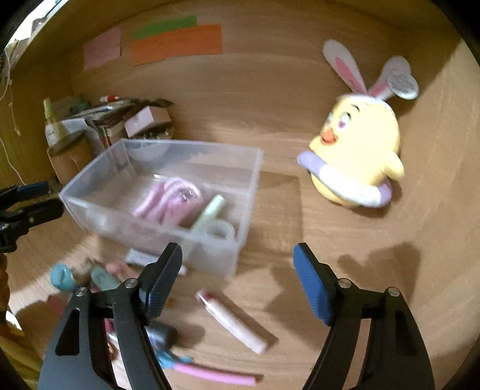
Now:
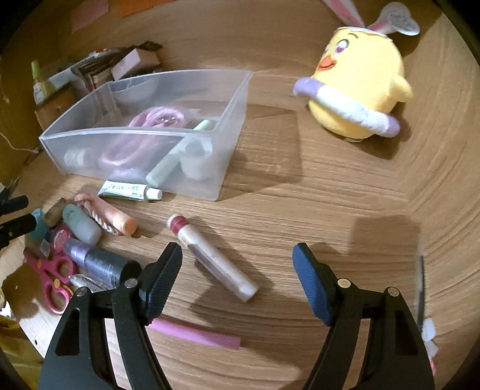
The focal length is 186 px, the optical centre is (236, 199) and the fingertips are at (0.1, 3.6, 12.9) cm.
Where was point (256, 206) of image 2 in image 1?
[267, 280]
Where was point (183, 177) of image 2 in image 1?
[205, 256]
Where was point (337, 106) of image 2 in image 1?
[337, 189]
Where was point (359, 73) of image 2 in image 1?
[359, 152]
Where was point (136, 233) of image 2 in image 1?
[169, 304]
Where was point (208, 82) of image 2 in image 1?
[219, 152]
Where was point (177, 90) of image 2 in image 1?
[189, 153]
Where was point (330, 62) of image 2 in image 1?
[332, 136]
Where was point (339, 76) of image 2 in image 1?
[340, 155]
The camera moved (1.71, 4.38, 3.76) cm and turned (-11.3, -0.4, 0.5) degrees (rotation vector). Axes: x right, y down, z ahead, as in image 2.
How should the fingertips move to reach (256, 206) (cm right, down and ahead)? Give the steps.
Match in image 1: (267, 280)
Lens distortion: too large to triangulate
Depth by eye ≈ 16.1 cm
Right of the camera = (x − centre x) × depth ÷ focal length = (256 − 236) × 16.1 ÷ 186 = 1.7 cm
Down from the camera = (y − centre y) × depth ÷ focal length = (206 − 199) × 16.1 ÷ 186 = 0.6 cm
From the fingertips = (right, down, depth) − fingertips = (1.7, 0.6, 16.1) − (0.1, 3.6, 12.9) = (1.6, -3.0, 3.2) cm
Would the fingertips close on that exact spot? no
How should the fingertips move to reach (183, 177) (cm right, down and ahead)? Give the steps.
Match in image 1: (205, 256)
Lens distortion: too large to triangulate
Depth by eye ≈ 14.5 cm
Right of the camera ≈ -4.3 cm
Down from the camera ≈ -1.8 cm
From the fingertips = (right, down, depth) − fingertips = (-4.3, -1.8, 14.5) − (0.1, 3.6, 12.9) = (-4.4, -5.4, 1.6) cm
Would the fingertips close on that exact spot? no
